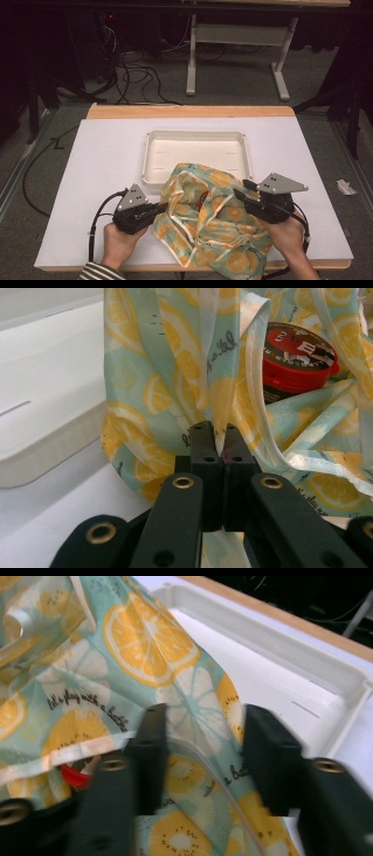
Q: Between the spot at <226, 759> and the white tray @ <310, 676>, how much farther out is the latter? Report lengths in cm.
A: roughly 21.8 cm
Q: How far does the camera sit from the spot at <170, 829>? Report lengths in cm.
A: roughly 19.5 cm
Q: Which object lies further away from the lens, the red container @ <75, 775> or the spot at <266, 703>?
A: the spot at <266, 703>
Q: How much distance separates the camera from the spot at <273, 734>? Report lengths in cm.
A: roughly 8.3 cm
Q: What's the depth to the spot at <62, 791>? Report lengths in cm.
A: roughly 14.0 cm
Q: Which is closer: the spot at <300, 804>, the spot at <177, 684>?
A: the spot at <300, 804>
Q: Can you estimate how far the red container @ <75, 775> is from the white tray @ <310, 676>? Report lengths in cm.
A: roughly 31.1 cm
